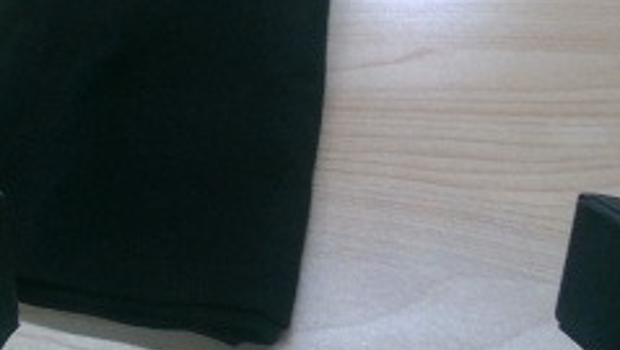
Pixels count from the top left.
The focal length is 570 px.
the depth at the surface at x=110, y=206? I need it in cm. roughly 17.8 cm
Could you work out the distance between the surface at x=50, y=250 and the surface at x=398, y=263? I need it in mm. roughly 113 mm
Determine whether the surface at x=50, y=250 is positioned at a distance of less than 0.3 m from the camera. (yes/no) yes
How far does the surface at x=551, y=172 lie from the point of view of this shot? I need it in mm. roughly 209 mm
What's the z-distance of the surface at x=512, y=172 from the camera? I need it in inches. roughly 8.2 in
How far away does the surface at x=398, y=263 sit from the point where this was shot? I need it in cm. roughly 19.3 cm
